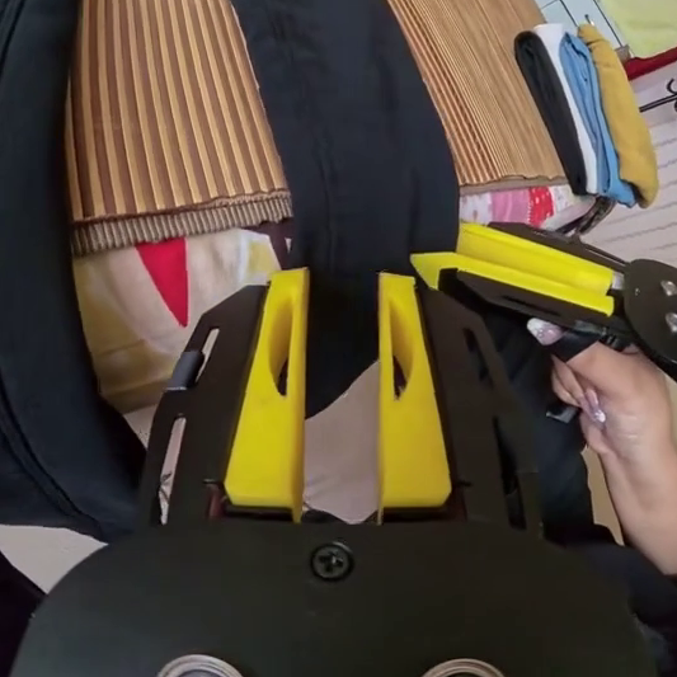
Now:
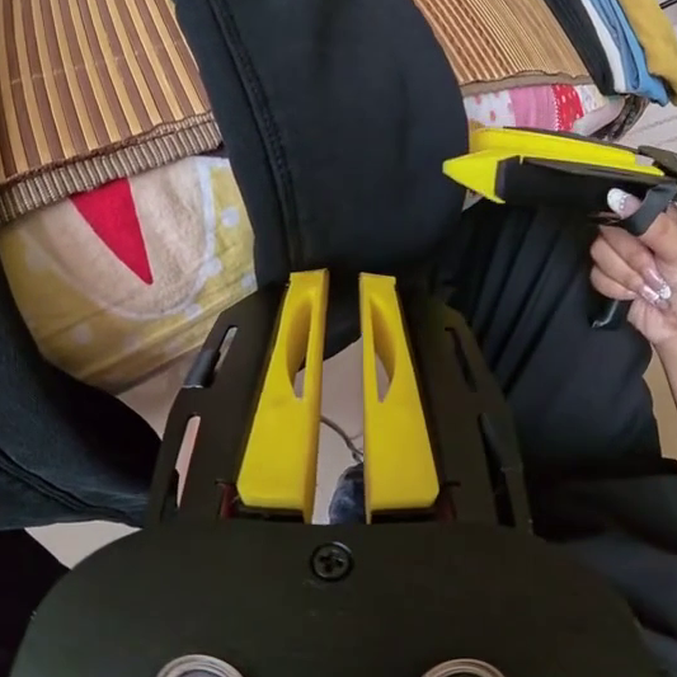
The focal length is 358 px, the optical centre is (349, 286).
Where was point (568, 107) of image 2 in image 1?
[540, 207]
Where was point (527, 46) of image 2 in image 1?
[513, 151]
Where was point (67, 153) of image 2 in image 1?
[141, 207]
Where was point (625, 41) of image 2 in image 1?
[603, 148]
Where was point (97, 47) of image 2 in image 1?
[168, 111]
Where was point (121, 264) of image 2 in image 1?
[165, 307]
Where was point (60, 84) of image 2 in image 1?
[138, 140]
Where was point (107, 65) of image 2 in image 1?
[176, 131]
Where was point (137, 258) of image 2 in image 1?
[179, 304]
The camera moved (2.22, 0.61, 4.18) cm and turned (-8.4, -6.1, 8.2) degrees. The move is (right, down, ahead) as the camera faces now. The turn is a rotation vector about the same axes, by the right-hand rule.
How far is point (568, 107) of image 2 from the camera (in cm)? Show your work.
Match in image 1: (540, 207)
Lens distortion: too large to triangulate
Depth by eye ≈ 36.5 cm
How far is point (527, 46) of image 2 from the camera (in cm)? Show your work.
Match in image 1: (513, 151)
Lens distortion: too large to triangulate
Depth by eye ≈ 32.0 cm
